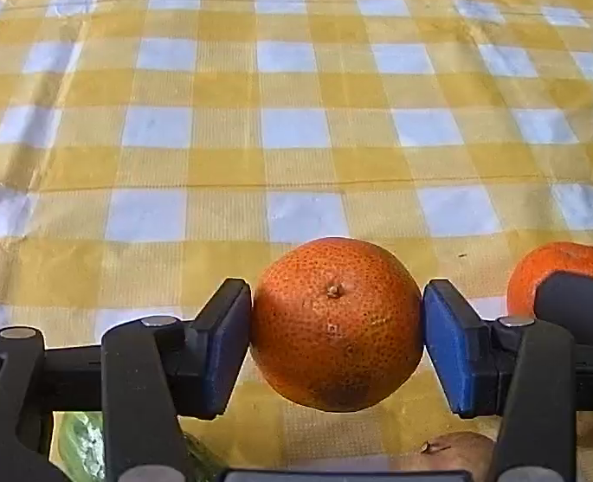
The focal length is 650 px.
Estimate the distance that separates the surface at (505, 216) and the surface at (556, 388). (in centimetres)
The distance is about 18.7 centimeters.
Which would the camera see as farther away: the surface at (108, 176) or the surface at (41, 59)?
The surface at (41, 59) is further away.
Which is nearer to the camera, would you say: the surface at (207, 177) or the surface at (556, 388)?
the surface at (556, 388)
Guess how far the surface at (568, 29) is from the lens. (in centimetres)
Roughly 36.6 centimeters from the viewpoint.
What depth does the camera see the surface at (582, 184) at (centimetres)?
Estimated at 27.4 centimeters.
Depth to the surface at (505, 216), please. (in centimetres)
Its depth is about 25.9 centimeters.
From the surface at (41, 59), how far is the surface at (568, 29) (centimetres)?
Around 31.4 centimeters.
